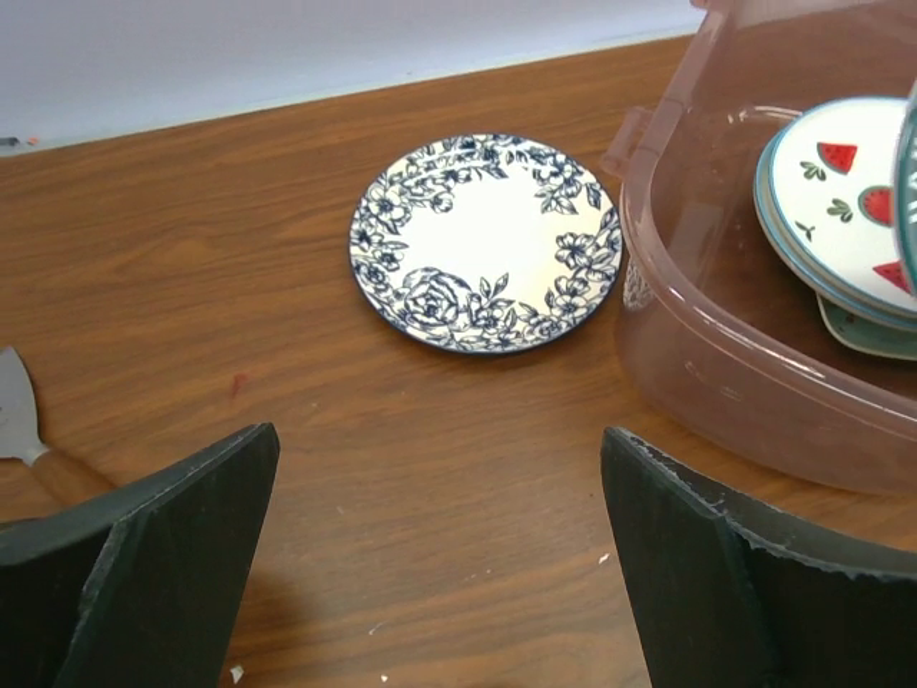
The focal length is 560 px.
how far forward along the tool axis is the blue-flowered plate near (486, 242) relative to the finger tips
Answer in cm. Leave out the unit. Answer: 28.5
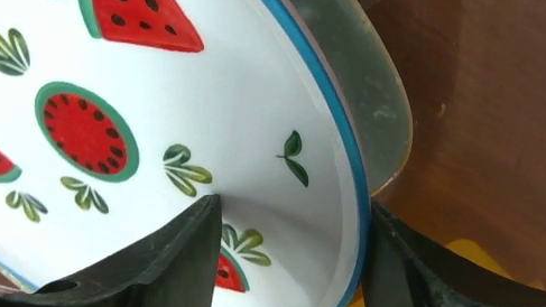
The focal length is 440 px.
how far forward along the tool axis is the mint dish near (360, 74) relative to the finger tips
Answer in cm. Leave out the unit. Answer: 3.2
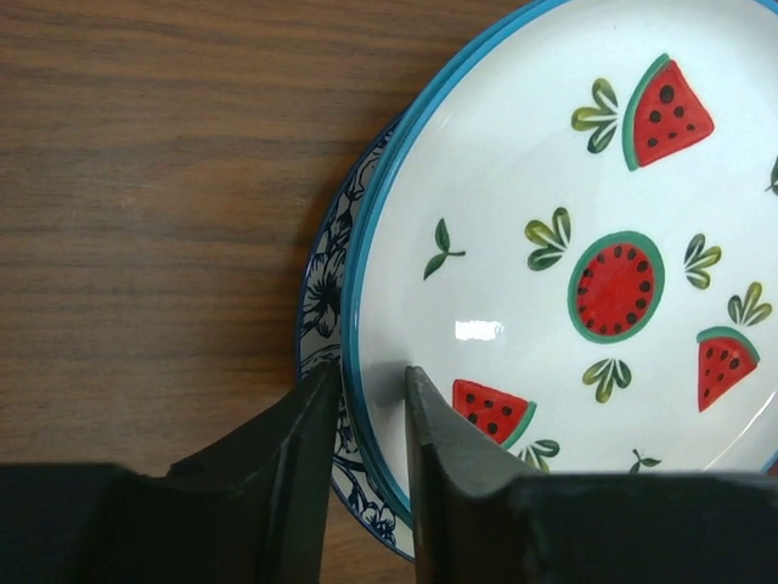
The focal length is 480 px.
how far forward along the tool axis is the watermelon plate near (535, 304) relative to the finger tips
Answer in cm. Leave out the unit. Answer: 2.5
